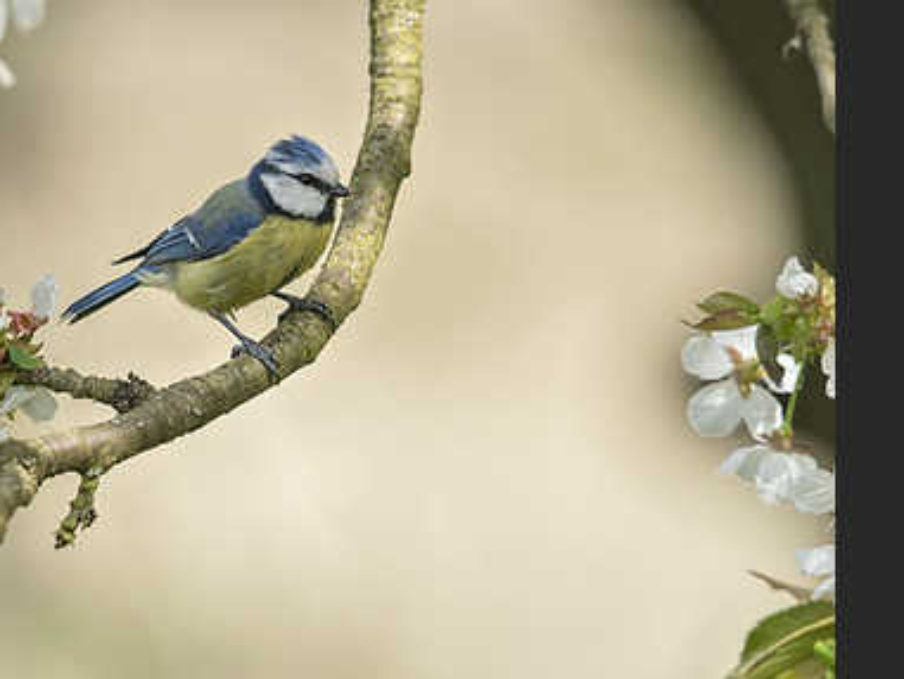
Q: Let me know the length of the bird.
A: approx. 120 mm
